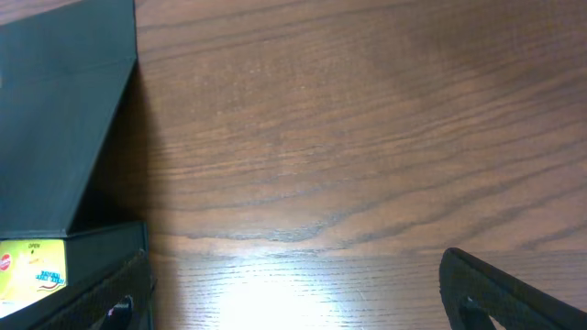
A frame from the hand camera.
The gap from the gripper tips to the lid is around 38.1 centimetres.
